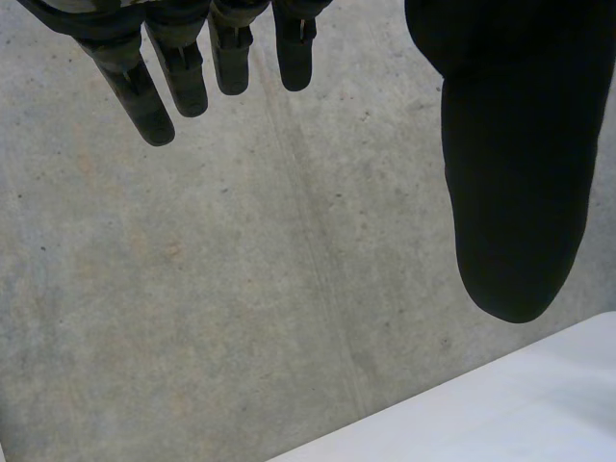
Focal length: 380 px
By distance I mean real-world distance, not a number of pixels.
point (x=286, y=430) to point (x=170, y=406) straight line	21.0 cm
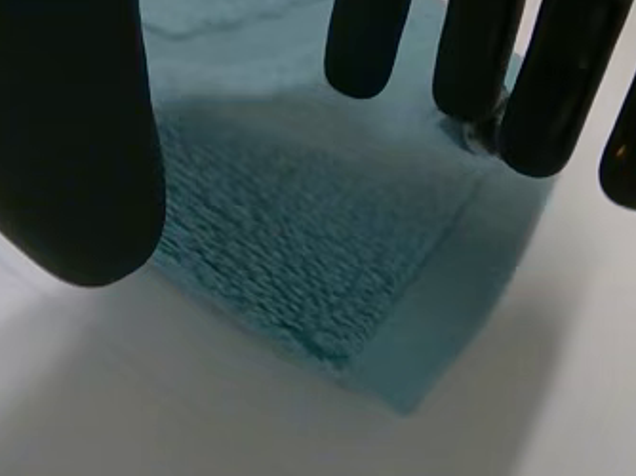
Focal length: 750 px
point (x=583, y=358) to point (x=256, y=444) straight line	10.8 cm
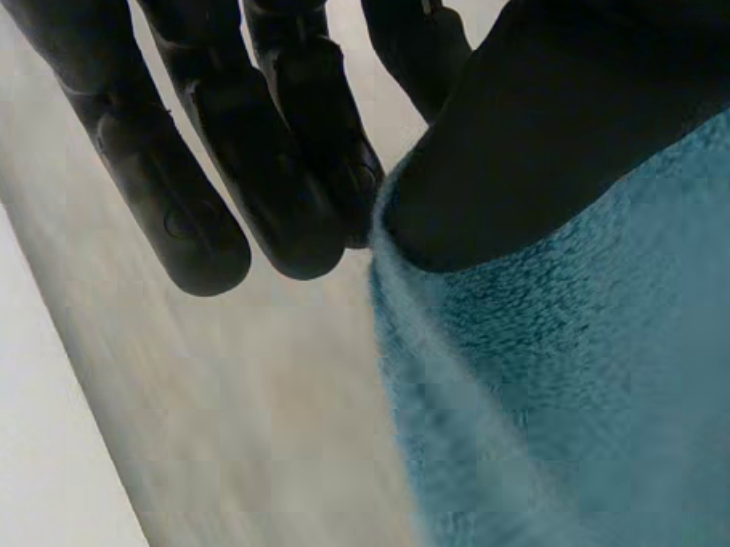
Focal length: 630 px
point (x=302, y=419) to point (x=358, y=401) straight line	5.3 cm
